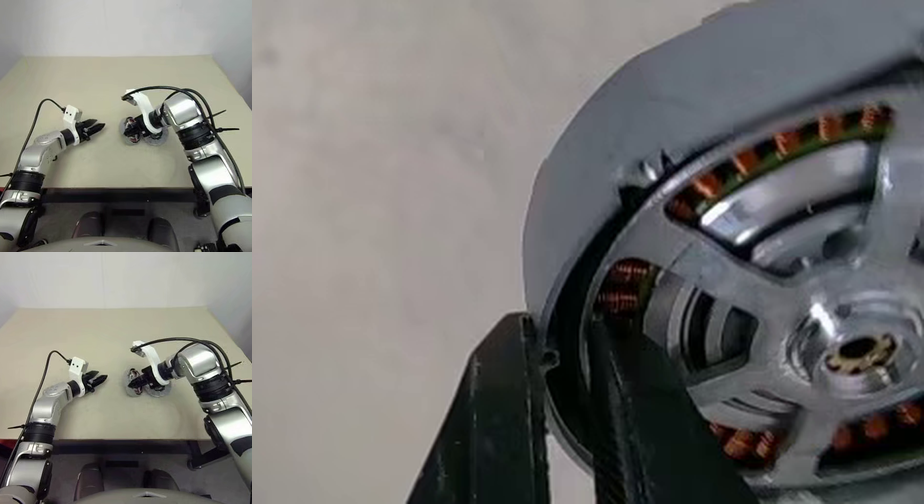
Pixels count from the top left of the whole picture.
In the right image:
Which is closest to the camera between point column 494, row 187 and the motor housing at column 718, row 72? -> motor housing at column 718, row 72
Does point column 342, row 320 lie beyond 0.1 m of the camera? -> yes
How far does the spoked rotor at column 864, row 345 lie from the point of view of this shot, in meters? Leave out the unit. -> 0.101
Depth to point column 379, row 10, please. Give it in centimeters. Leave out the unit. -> 20.2
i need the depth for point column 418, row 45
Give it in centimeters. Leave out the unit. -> 19.8
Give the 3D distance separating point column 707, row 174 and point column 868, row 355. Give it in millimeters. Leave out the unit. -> 34
